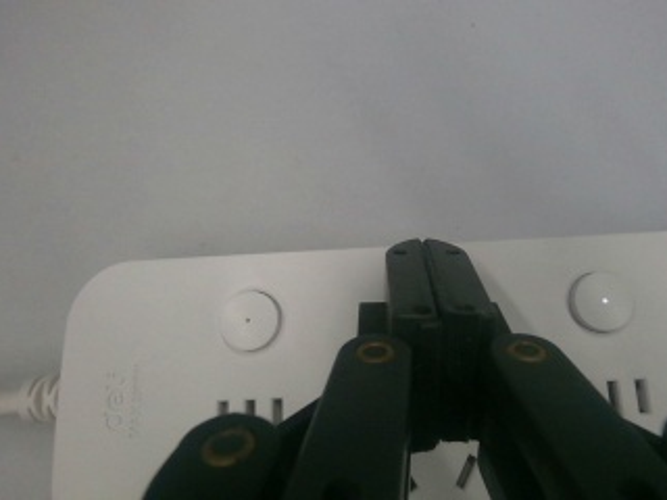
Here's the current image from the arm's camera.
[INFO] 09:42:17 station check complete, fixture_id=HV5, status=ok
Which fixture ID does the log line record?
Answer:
The log line records fixture ID HV5.
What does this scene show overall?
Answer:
A dark two-fingered gripper reaches over a white device with round buttons and socket slots, which looks like a power strip. A pale cable leaves the device on the left, and the surface behind it is plain and greyish.
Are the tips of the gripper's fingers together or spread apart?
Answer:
Together, nearly touching
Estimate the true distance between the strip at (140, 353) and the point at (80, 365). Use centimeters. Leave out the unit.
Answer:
1.5
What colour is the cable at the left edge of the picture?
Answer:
The cable is white.
